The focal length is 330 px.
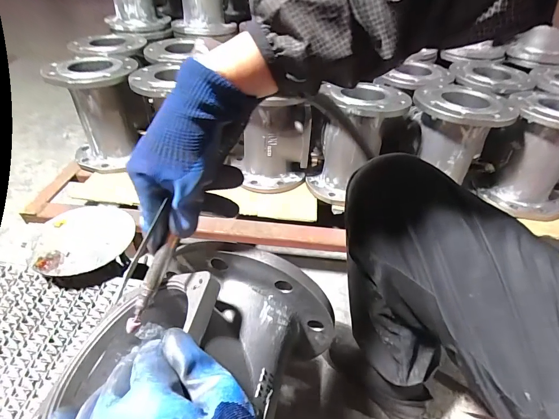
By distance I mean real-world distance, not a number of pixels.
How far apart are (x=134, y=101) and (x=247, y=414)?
934mm

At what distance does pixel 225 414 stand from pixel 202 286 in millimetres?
116

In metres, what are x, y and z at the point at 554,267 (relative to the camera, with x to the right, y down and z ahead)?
(0.282, 0.060, 0.340)

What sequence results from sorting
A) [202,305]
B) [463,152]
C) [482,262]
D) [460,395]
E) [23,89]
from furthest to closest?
[23,89] → [463,152] → [460,395] → [482,262] → [202,305]

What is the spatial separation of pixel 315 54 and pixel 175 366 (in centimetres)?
22.8

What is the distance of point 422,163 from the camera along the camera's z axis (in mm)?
414

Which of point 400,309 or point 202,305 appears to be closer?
point 202,305

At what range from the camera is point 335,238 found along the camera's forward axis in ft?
2.471

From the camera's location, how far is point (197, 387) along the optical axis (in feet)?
0.671

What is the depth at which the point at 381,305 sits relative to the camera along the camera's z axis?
1.504 ft

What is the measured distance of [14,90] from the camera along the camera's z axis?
4.765 feet

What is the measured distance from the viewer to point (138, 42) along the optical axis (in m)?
0.980

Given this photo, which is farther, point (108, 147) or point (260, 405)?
point (108, 147)

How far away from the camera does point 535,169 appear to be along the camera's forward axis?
2.548ft

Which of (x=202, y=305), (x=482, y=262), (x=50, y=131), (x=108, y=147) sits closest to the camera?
(x=202, y=305)

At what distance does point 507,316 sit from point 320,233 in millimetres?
452

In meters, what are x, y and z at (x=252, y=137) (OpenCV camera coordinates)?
(-0.064, -0.173, 0.797)

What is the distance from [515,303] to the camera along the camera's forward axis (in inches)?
13.06

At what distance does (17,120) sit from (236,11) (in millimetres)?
1001

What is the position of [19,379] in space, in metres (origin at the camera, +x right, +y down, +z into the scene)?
(-0.339, 0.222, 0.433)

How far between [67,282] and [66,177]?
17.30 inches

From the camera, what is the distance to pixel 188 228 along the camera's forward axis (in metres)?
0.297

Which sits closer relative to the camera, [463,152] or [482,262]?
[482,262]
